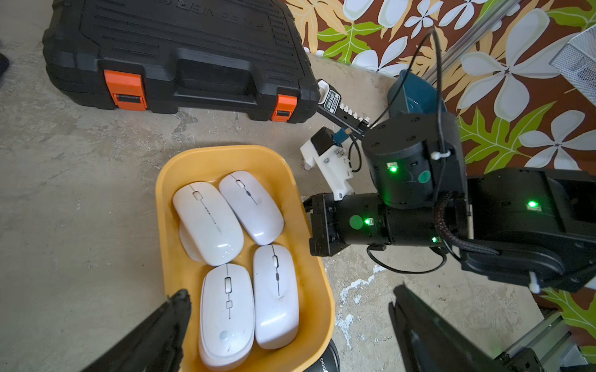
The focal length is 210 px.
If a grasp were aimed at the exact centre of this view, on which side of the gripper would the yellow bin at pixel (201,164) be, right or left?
left

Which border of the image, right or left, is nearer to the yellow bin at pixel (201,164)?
left

